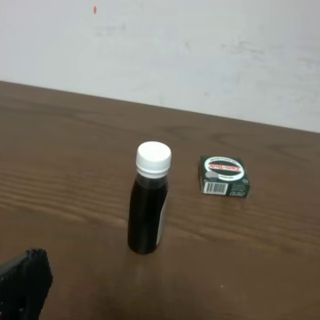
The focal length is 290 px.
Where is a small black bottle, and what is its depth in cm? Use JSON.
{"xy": [149, 209], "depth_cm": 26.3}
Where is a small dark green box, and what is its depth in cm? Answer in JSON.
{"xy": [224, 174], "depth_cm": 38.6}
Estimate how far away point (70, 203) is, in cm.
33.7
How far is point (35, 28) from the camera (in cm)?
54.4
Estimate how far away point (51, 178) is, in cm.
37.2
